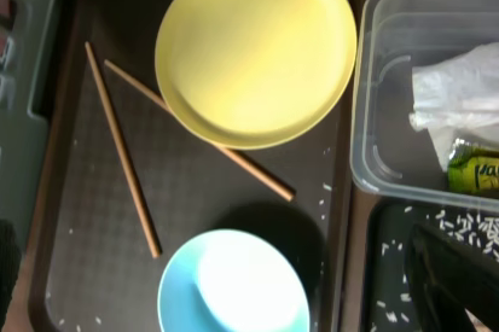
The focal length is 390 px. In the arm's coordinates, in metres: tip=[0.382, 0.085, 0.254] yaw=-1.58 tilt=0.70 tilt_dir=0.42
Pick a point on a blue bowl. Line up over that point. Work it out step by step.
Blue bowl: pixel (230, 285)
Where the gripper would land: (308, 210)
Gap right in the image: about -0.068 m
Gap up in the image: about -0.066 m
Image right, in the arm's axes = (cos(yaw), sin(yaw)) = (cos(-1.58), sin(-1.58)) = (-0.009, -1.000)
Image up, in the arm's axes = (-sin(yaw), cos(yaw)) = (1.000, -0.009)
Move = gap right * image right + gap up * image up = -0.068 * (-0.009, -1.000) + (-0.066) * (1.000, -0.009) = (-0.065, 0.069) m
New position = tip + move = (0.382, 0.085) + (-0.065, 0.069) = (0.317, 0.154) m
Distance to move = sqrt((-0.065)^2 + 0.069^2) = 0.095 m
Lined up before the move (within 0.02 m)? 0.095 >= 0.02, so no
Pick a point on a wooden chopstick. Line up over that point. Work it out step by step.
Wooden chopstick: pixel (139, 199)
Where the gripper would land: (308, 210)
Gap right in the image: about -0.159 m
Gap up in the image: about 0.007 m
Image right, in the arm's axes = (cos(yaw), sin(yaw)) = (cos(-1.58), sin(-1.58)) = (-0.009, -1.000)
Image up, in the arm's axes = (-sin(yaw), cos(yaw)) = (1.000, -0.009)
Move = gap right * image right + gap up * image up = -0.159 * (-0.009, -1.000) + 0.007 * (1.000, -0.009) = (0.008, 0.159) m
New position = tip + move = (0.382, 0.085) + (0.008, 0.159) = (0.390, 0.244) m
Distance to move = sqrt(0.008^2 + 0.159^2) = 0.159 m
Lined up before the move (within 0.02 m)? 0.159 >= 0.02, so no
